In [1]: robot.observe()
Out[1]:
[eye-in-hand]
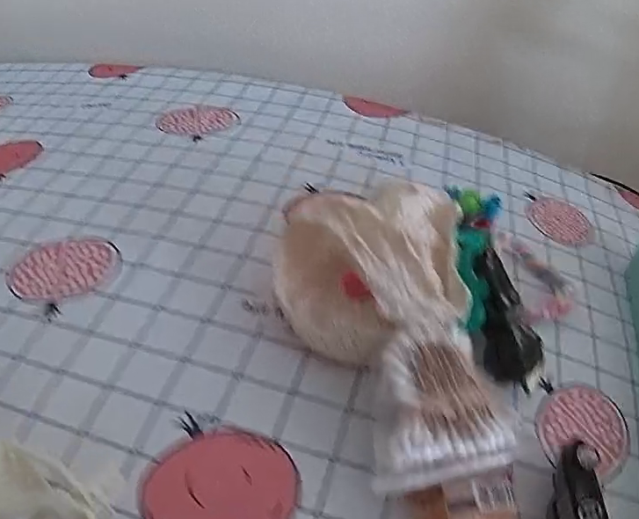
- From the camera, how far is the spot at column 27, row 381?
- The depth of the spot at column 27, row 381 is 22.9 cm.
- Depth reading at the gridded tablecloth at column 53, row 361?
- The z-distance from the camera to the gridded tablecloth at column 53, row 361 is 24.0 cm.
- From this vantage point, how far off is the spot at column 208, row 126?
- In camera coordinates, the spot at column 208, row 126 has a depth of 44.2 cm.
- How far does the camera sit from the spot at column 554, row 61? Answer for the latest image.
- The z-distance from the camera to the spot at column 554, row 61 is 54.0 cm.
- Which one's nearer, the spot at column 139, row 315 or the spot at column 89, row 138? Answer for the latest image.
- In the comparison between the spot at column 139, row 315 and the spot at column 89, row 138, the closer to the camera is the spot at column 139, row 315.
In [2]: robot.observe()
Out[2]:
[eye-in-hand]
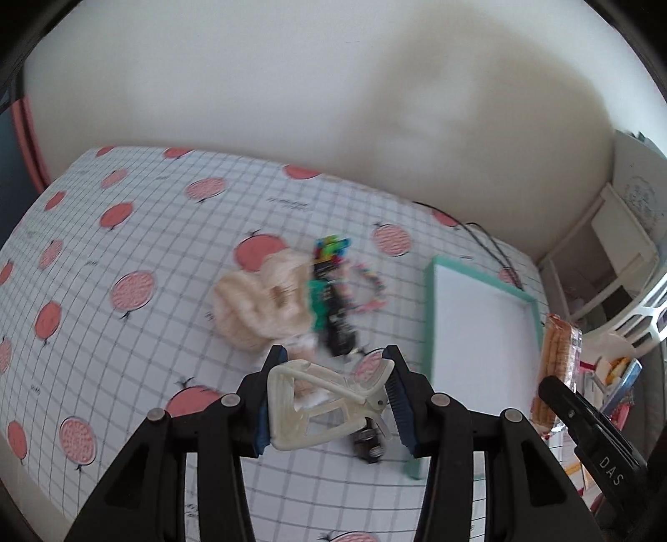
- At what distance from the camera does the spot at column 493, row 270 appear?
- The depth at the spot at column 493, row 270 is 40.9 cm.
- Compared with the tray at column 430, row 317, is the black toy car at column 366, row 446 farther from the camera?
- no
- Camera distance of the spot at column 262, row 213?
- The picture puts the spot at column 262, row 213 at a depth of 36.2 cm.
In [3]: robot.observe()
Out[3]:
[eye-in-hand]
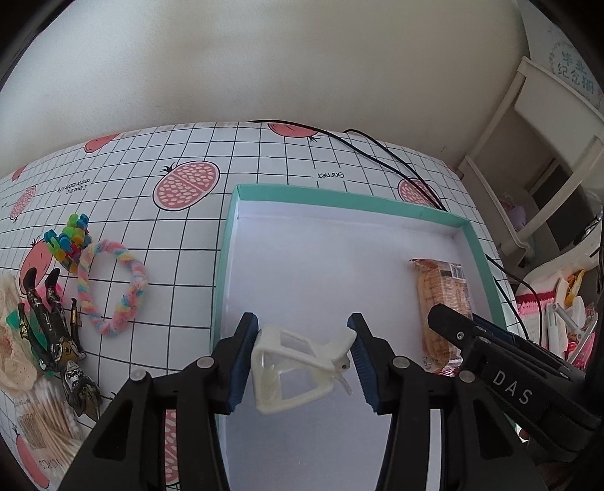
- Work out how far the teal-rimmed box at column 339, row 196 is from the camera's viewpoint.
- The camera sees the teal-rimmed box at column 339, row 196 at a depth of 17.8 cm.
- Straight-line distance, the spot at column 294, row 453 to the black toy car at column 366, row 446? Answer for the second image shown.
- A straight line from the spot at column 294, row 453 to the black toy car at column 366, row 446 would be 6.9 cm long.
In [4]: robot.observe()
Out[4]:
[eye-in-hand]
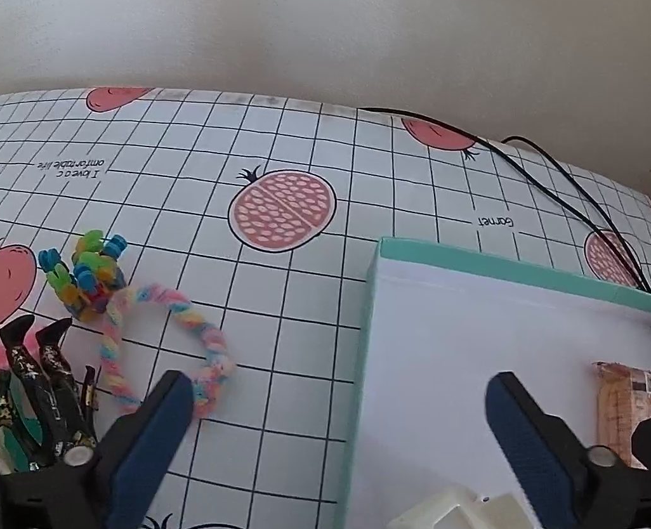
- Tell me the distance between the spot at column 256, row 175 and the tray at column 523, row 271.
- The distance from the spot at column 256, row 175 to the tray at column 523, row 271 is 17.9 cm.
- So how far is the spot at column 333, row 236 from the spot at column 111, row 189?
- distance from the spot at column 333, row 236 to the spot at column 111, row 189 is roughly 15.6 cm
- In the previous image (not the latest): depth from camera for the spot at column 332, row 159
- The spot at column 332, row 159 appears at a camera distance of 24.6 cm.
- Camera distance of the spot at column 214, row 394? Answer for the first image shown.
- The z-distance from the camera to the spot at column 214, row 394 is 23.9 cm.
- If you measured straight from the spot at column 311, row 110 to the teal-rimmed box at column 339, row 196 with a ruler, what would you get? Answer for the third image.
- The Euclidean distance from the spot at column 311, row 110 to the teal-rimmed box at column 339, row 196 measures 23.0 cm.
